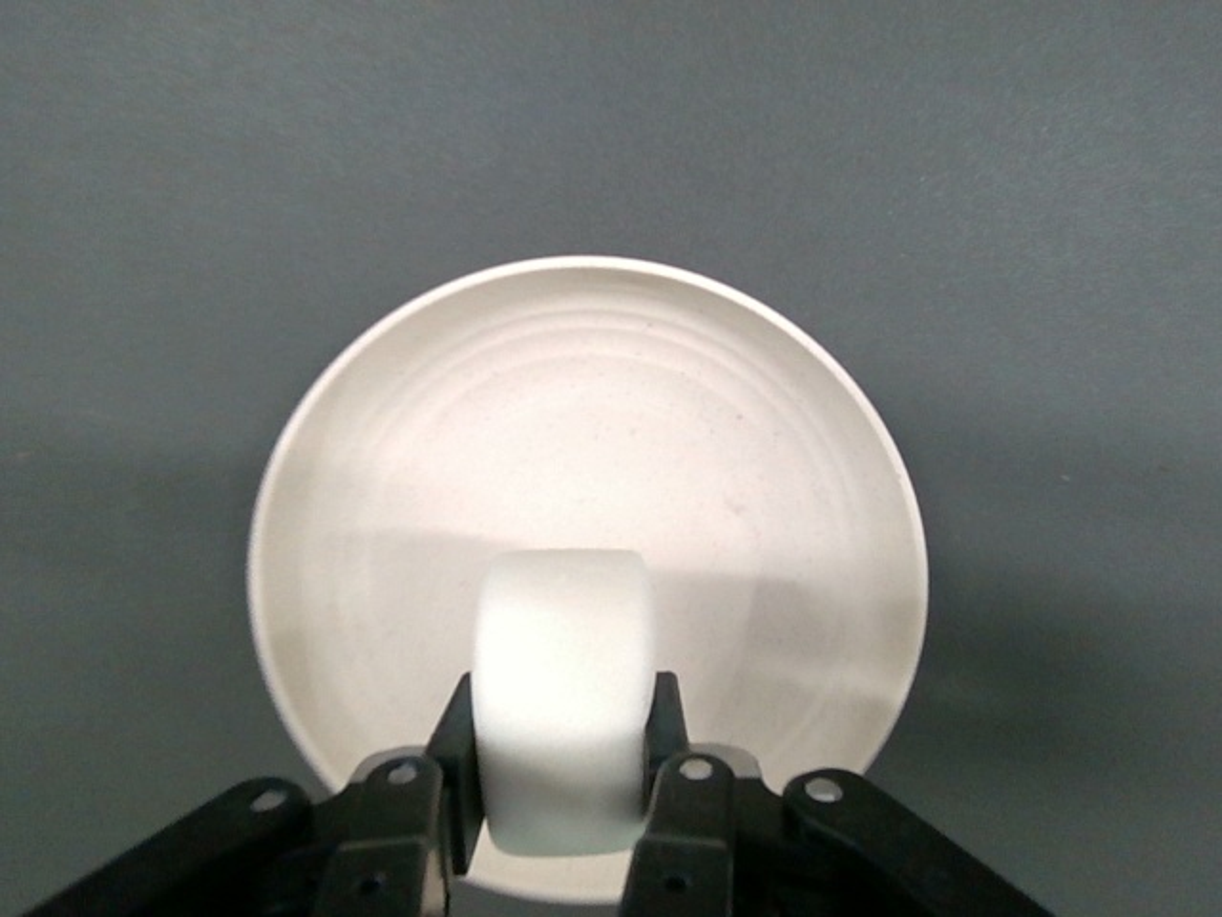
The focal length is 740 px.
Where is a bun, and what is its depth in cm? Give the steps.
Location: (564, 698)
Opposite edges: (563, 551), (563, 856)
Span in the image = 856 - 551 = 305 px
Actual span ≈ 6.2 cm
Distance from the camera = focal length * actual span / span in the image = 740 * 6.2 / 305 = 15.0 cm
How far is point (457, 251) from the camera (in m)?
0.223
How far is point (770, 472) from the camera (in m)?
0.223
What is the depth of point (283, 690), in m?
0.217
